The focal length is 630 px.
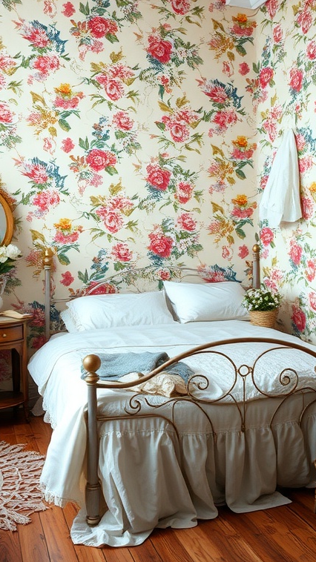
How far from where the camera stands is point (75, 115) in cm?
434

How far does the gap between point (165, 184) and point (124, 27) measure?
1.15m

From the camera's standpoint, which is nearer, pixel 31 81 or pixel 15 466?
pixel 15 466

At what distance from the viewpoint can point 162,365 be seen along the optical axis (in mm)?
2860

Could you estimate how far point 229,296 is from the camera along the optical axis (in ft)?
14.6

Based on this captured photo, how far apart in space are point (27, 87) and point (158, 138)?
0.98 metres

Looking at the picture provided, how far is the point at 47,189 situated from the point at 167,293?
1123 mm

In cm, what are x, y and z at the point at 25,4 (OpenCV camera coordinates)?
(-90, -187, 419)

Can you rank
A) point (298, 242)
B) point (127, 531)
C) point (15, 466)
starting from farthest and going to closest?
point (298, 242) > point (15, 466) > point (127, 531)

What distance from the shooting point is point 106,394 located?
269 cm

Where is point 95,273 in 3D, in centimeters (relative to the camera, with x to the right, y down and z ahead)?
(-45, -6, 449)

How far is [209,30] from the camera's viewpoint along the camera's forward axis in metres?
4.60

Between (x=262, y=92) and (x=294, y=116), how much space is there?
59 cm

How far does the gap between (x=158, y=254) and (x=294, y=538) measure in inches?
97.2

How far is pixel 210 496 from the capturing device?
2749mm

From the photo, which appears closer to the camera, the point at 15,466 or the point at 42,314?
the point at 15,466

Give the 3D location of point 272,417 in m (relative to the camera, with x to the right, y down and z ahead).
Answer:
(0.52, 0.62, 2.88)

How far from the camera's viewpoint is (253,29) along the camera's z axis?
4692mm

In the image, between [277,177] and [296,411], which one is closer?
[296,411]

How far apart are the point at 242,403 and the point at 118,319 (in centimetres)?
149

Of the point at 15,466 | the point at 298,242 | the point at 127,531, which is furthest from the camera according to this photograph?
the point at 298,242

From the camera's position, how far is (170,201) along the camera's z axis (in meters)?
4.61

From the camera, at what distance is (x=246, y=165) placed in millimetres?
4759
